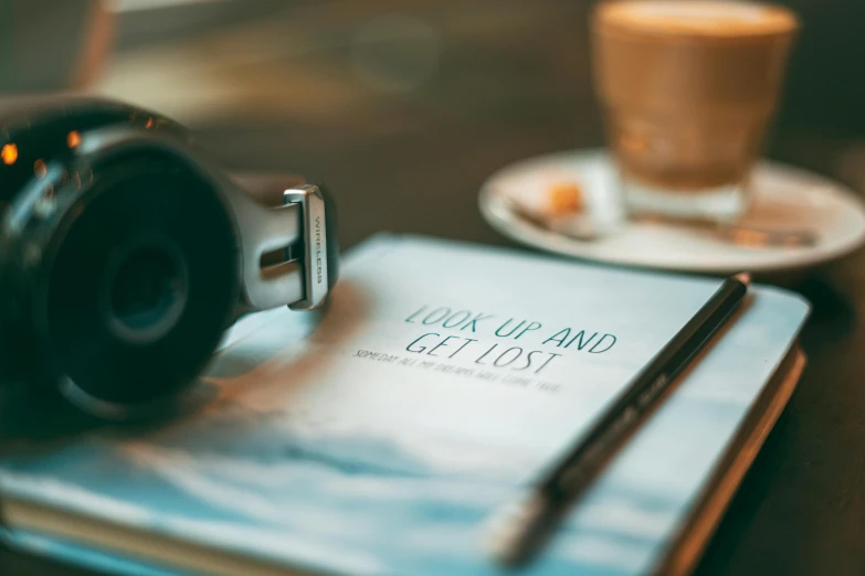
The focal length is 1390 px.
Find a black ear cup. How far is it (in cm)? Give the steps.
Location: (140, 281)
Edge pixels: (107, 401), (171, 158)
Size in the image = sqrt((171 - 107)**2 + (401 - 158)**2) = 251 px
Physical size ~ 6.9 cm
Distance from the camera = focal length * physical size / size in the image = 1390 * 6.9 / 251 = 38.2 cm
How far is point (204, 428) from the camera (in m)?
0.39
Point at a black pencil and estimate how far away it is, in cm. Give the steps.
Location: (608, 434)
Edge pixels: (495, 557), (749, 275)
Size in the image = sqrt((749 - 495)**2 + (557 - 275)**2) = 380 px
Physical size ~ 10.0 cm
Distance from the camera = focal length * physical size / size in the image = 1390 * 10.0 / 380 = 36.6 cm
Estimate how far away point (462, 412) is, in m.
0.40
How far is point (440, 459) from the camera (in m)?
0.37
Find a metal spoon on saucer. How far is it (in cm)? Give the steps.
Location: (711, 228)
Edge pixels: (508, 209), (818, 240)
Size in the image = sqrt((818 - 508)**2 + (240 - 209)**2) = 312 px
Physical size ~ 13.4 cm
Distance from the camera = focal length * physical size / size in the image = 1390 * 13.4 / 312 = 59.7 cm
